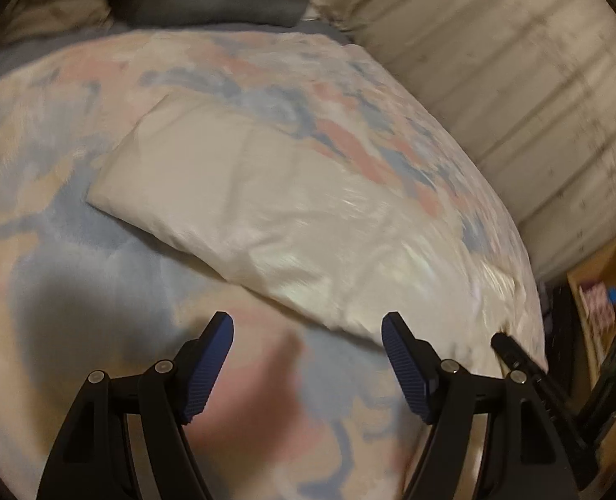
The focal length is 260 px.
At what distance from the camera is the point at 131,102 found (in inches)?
7.44

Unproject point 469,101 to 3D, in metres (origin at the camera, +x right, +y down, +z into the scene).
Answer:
(0.968, -0.889, 1.120)

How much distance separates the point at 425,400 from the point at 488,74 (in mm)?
1715

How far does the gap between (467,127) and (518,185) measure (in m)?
0.522

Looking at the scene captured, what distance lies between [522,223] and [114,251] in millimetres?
2037

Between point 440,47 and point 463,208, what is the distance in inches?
47.93

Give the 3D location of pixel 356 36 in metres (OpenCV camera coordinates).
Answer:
(0.306, -1.347, 1.182)

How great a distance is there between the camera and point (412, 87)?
4.079ft

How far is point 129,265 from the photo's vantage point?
0.141 m

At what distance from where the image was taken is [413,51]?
1.104 m

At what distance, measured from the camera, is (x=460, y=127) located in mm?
1249

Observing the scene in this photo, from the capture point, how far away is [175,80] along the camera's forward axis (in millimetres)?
235

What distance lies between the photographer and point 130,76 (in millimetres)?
199

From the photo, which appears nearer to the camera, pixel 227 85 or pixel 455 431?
pixel 455 431

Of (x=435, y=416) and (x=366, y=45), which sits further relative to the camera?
(x=366, y=45)

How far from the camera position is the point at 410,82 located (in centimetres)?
123.0

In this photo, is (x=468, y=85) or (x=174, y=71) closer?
(x=174, y=71)
